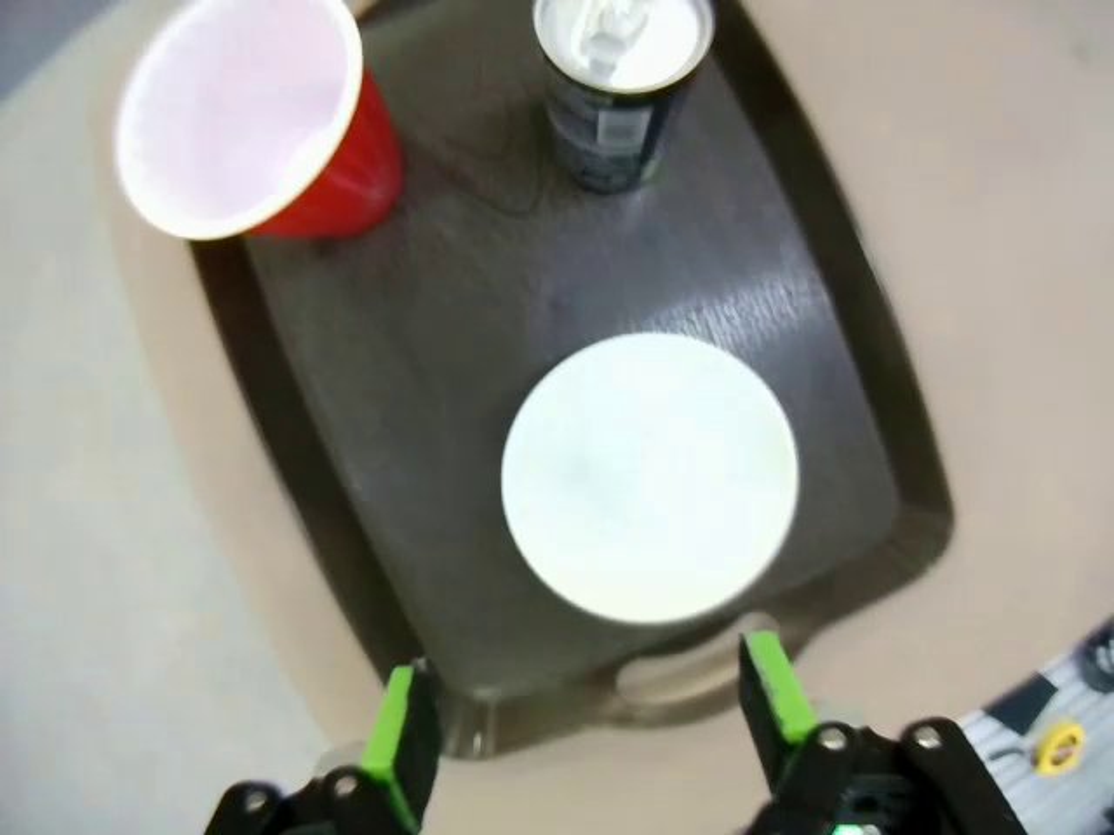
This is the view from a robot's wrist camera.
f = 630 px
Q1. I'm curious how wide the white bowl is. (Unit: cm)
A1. roughly 11.4 cm

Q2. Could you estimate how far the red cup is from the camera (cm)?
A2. roughly 21.0 cm

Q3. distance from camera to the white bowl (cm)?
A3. roughly 23.7 cm

